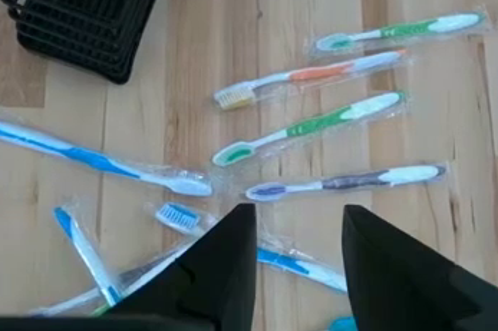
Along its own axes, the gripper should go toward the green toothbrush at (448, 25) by 0.172 meters right and 0.007 meters up.
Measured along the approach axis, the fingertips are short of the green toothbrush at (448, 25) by 0.356 meters.
